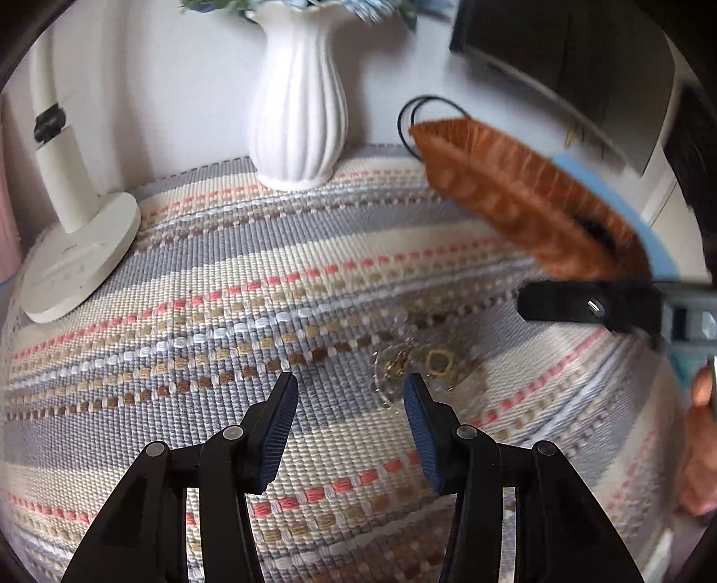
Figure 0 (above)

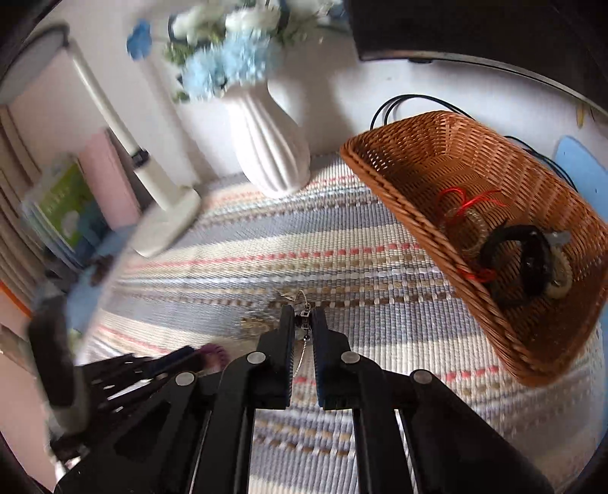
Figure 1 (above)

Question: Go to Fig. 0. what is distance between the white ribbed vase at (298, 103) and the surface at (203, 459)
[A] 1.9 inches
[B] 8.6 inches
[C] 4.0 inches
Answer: B

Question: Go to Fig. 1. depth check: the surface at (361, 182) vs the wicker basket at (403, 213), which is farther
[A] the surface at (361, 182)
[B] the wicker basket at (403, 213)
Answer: A

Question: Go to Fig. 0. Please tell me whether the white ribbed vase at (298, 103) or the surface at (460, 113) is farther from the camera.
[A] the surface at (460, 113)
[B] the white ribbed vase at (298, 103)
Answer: A

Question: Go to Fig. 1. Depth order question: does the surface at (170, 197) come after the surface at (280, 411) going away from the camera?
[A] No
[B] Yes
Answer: B

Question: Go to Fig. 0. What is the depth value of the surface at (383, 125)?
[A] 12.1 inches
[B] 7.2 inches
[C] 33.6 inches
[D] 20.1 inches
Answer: A

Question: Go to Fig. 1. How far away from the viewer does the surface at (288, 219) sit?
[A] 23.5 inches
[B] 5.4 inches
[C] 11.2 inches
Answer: C

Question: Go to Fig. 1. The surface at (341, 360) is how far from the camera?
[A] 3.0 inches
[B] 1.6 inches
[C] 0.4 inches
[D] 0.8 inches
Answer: A

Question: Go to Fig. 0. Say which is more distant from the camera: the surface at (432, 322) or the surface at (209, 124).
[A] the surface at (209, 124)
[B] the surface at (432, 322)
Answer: A

